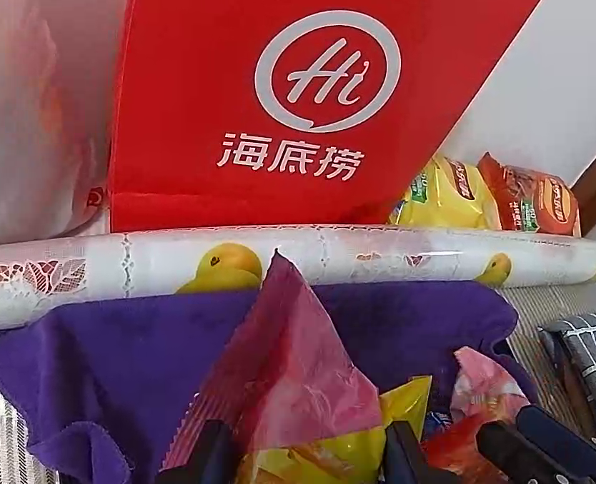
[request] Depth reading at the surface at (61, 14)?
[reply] Roughly 26.1 cm.
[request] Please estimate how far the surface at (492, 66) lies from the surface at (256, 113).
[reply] Roughly 15.9 cm.
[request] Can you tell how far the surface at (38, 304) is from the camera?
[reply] Roughly 20.9 cm.
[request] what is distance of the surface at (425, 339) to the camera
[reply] Roughly 32.6 cm.
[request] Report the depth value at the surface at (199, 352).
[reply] Roughly 25.3 cm.
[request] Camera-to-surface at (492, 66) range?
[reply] Roughly 25.9 cm.
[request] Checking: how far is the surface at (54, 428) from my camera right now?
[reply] Roughly 17.4 cm.
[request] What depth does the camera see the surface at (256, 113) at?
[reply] Roughly 24.9 cm.
